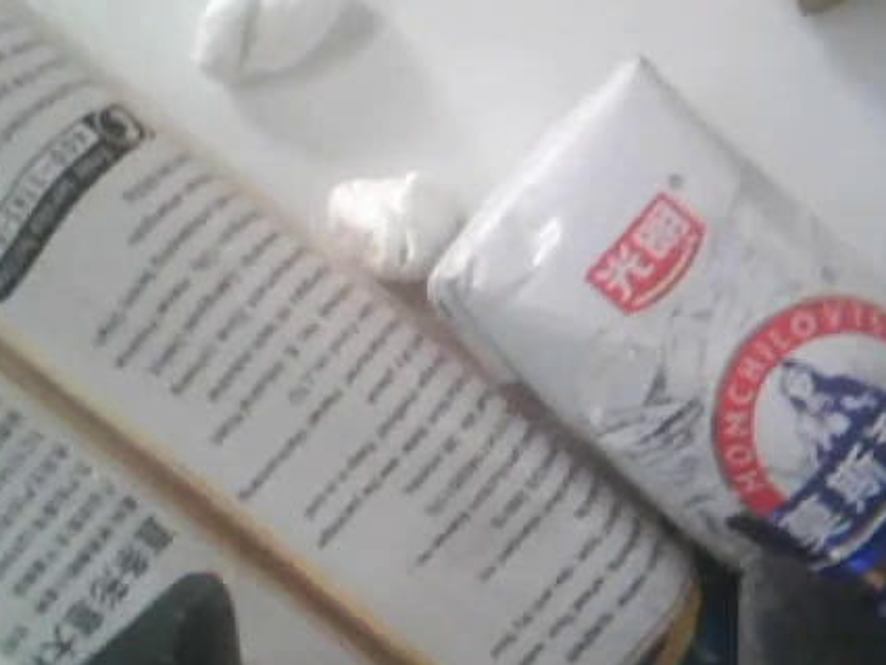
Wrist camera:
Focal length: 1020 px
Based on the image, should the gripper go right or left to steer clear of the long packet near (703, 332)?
left
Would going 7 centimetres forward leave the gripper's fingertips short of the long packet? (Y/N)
N
